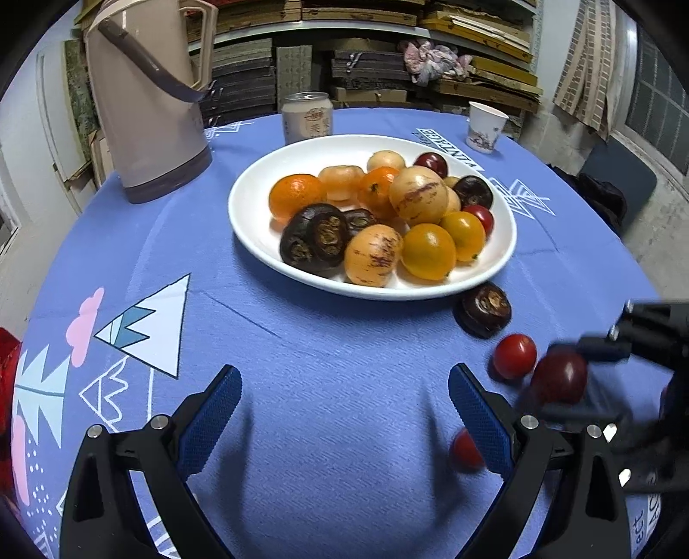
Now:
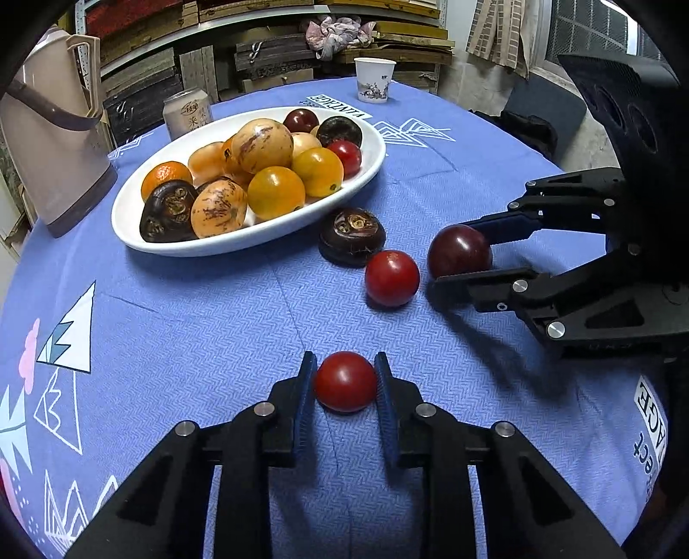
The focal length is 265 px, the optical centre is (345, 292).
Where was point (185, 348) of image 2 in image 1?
[316, 385]
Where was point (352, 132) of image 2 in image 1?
[487, 197]
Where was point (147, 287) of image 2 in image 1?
[265, 304]
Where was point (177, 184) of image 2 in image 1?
[331, 210]
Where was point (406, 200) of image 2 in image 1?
[521, 276]
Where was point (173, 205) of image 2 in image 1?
[325, 233]
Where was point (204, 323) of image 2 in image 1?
[340, 364]
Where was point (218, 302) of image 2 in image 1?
[356, 345]
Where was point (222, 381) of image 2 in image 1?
[356, 426]
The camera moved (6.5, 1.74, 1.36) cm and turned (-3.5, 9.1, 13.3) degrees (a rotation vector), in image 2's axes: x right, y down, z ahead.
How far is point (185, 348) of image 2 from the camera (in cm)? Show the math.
Match in image 1: (316, 385)
Lens distortion: too large to triangulate
Depth ≈ 13.2 cm
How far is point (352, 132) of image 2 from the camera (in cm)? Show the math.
Match in image 1: (487, 197)
Lens distortion: too large to triangulate
Depth ≈ 20.4 cm
